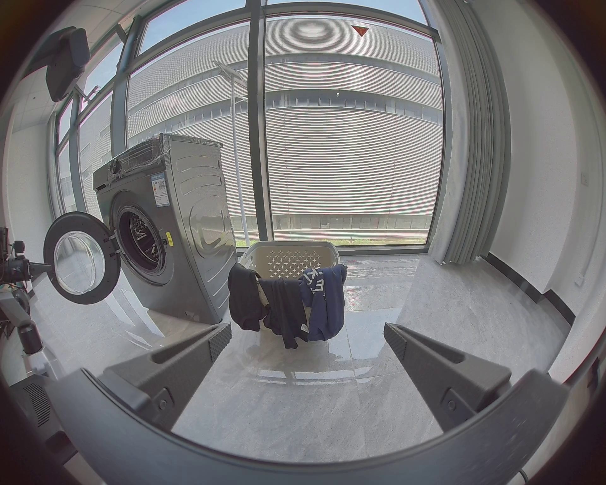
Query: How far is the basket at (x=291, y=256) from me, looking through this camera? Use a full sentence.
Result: Seen from the camera, the basket at (x=291, y=256) lies at a depth of 78.5 cm.
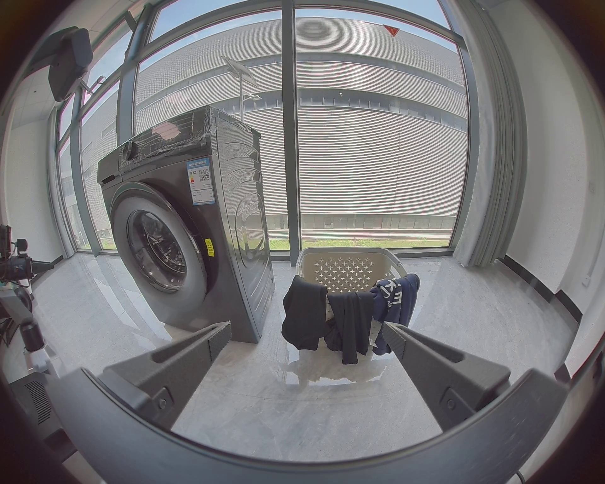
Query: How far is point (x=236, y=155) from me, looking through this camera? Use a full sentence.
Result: Seen from the camera, point (x=236, y=155) lies at a depth of 43.2 cm.
